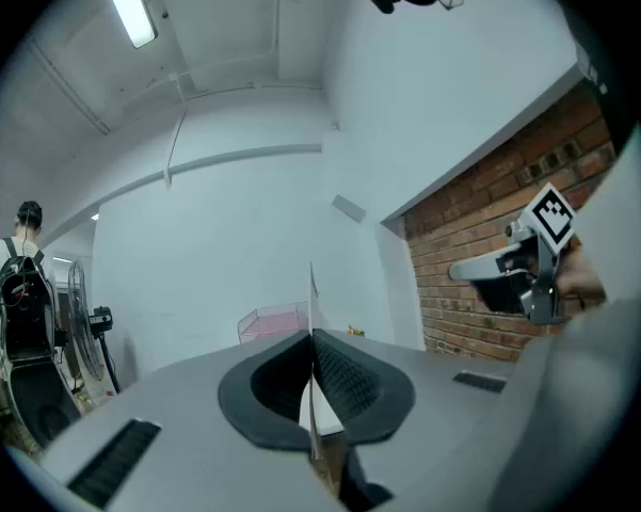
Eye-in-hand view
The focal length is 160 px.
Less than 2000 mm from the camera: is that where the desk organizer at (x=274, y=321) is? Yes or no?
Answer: yes
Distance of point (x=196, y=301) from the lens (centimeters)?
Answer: 80.8 cm
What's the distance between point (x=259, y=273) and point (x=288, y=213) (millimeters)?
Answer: 415 mm
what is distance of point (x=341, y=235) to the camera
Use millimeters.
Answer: 1028 mm
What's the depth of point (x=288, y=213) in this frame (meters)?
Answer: 0.994 m
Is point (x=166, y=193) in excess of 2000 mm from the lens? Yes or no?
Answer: no
